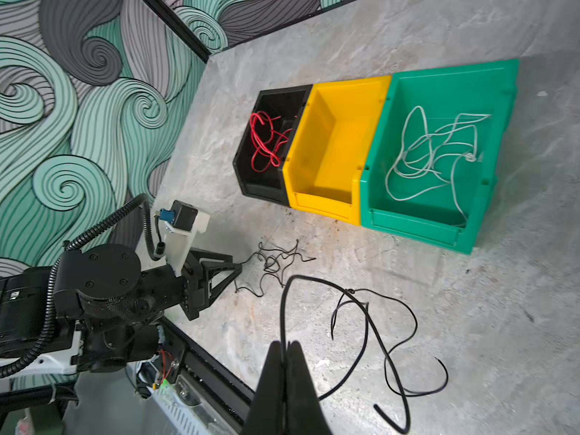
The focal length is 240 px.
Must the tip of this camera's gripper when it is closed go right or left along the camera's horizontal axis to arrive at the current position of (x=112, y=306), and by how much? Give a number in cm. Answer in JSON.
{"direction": "left", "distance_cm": 18.1}

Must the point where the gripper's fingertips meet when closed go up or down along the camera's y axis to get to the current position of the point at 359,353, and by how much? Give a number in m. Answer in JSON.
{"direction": "down", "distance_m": 0.112}

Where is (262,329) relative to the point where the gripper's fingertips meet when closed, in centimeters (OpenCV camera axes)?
(-4.1, 12.2, 30.5)

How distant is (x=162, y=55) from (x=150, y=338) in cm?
74.8

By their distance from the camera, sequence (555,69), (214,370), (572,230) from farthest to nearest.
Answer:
(214,370) > (555,69) > (572,230)

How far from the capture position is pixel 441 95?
29.6 centimetres

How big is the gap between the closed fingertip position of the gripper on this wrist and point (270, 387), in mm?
25

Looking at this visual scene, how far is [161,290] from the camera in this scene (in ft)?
1.048

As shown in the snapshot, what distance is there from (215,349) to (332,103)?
446 mm

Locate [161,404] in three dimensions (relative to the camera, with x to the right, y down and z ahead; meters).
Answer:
(-0.247, 0.336, 0.467)

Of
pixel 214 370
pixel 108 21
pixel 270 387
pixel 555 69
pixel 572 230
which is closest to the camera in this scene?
pixel 270 387

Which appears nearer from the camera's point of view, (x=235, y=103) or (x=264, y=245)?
(x=264, y=245)

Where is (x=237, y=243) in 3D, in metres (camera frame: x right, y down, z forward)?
(-0.103, 0.048, 0.485)

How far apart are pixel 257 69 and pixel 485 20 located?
462mm

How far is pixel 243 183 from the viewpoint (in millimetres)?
455

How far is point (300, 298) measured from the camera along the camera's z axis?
0.379 meters

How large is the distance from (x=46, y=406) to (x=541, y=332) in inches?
41.53

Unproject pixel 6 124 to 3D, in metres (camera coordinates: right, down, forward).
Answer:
(-0.612, -0.188, 0.510)

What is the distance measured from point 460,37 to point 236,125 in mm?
453

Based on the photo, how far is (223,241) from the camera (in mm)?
509

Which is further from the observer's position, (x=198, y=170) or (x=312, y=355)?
(x=198, y=170)

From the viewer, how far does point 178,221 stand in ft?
1.059

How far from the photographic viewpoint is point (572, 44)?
287 millimetres

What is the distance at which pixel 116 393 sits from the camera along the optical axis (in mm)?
555

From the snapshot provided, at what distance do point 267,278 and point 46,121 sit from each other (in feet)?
2.083

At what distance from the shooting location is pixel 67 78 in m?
0.576

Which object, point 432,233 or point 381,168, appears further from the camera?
point 381,168
